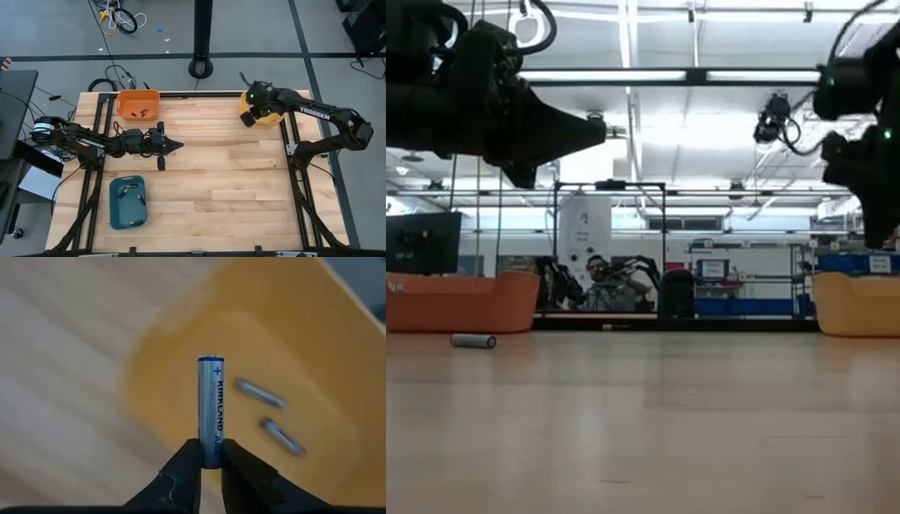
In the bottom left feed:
- What does the slim silver-blue cylindrical battery at (210, 410) measure lengthwise, in cm? Number only.
= 4.1
- How do the slim silver-blue cylindrical battery at (210, 410) and the yellow plastic tray at (302, 379) compare, which is closer to the camera?
= slim silver-blue cylindrical battery
